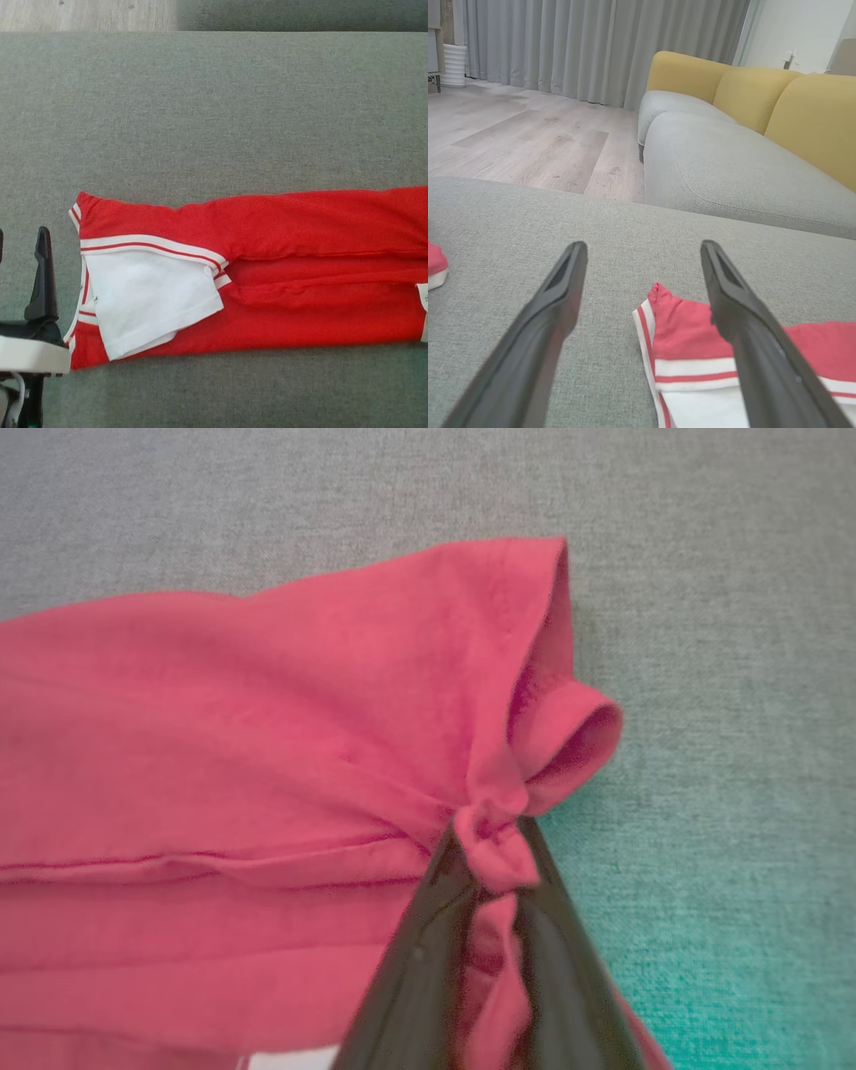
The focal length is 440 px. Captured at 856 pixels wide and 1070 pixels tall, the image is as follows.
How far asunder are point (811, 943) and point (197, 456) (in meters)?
0.236

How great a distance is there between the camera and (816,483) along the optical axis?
121mm

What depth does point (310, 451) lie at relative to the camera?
16.1cm

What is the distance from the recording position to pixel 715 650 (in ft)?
0.342

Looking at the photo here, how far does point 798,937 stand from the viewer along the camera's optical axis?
3.08 inches

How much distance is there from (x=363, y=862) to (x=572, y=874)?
0.046 metres

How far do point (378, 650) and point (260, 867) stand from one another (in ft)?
0.184

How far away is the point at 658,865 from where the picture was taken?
88mm

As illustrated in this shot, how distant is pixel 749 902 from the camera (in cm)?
8.2

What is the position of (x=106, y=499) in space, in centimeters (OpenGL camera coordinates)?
(-11.3, 8.8, -17.2)

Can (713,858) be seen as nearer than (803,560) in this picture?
Yes

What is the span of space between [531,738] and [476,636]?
2.9 centimetres

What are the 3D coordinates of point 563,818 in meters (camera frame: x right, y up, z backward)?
(0.030, -0.016, -0.096)

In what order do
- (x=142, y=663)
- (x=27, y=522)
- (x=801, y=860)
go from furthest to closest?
(x=27, y=522) → (x=142, y=663) → (x=801, y=860)

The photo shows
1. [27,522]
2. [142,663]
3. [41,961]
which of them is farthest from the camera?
[27,522]

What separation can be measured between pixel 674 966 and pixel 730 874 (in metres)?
0.023

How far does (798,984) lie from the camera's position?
0.075 meters

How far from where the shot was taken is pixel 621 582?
4.59 inches

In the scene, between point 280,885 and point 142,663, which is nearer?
point 280,885

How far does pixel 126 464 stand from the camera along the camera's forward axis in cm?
18.1

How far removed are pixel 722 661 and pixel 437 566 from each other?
7.5 centimetres

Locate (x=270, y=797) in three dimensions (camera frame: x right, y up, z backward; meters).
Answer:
(-0.036, -0.011, -0.105)

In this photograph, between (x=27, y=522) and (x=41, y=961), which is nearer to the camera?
(x=41, y=961)
